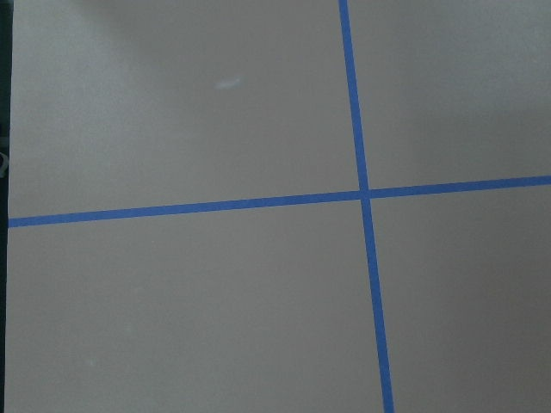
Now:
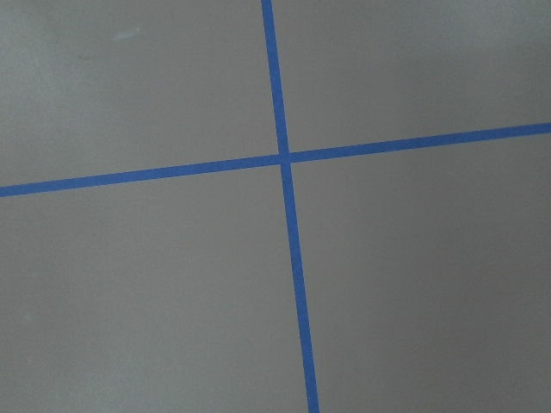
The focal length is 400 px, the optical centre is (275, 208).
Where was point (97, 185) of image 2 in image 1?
[197, 212]
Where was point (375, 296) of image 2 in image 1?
[447, 321]
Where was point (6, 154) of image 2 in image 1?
[118, 182]
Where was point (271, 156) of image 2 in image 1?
[353, 192]
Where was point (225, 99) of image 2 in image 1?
[313, 141]
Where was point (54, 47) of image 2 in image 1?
[165, 92]
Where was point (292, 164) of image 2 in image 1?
[371, 200]
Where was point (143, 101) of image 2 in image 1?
[241, 141]
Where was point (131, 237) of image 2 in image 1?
[225, 259]
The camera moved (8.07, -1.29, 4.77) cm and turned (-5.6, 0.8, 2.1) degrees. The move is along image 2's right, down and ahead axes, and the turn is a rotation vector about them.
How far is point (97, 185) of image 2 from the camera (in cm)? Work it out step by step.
Match in image 1: (197, 212)
Lens distortion: small
Without the rotation = (197, 212) rotated by (5.6, -0.8, -2.1) degrees = (190, 176)
Shift in x = 190 − 97 = 93 px
Pixels from centre = 190 − 275 = -85 px
Depth = (focal length × move right − pixels from centre × move ahead) ÷ shift = (400 × 8.07 − (-85) × 4.77) ÷ 93 = (3228 − (-405.45)) ÷ 93 = 3633.45 ÷ 93 = 39.1 cm
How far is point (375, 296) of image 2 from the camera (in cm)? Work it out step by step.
Match in image 1: (447, 321)
Lens distortion: small
Without the rotation = (447, 321) rotated by (5.6, -0.8, -2.1) degrees = (440, 273)
Shift in x = 440 − 375 = 65 px
Pixels from centre = 440 − 275 = 165 px
Depth = (focal length × move right − pixels from centre × move ahead) ÷ shift = (400 × 8.07 − 165 × 4.77) ÷ 65 = (3228 − 787.05) ÷ 65 = 2440.95 ÷ 65 = 37.6 cm
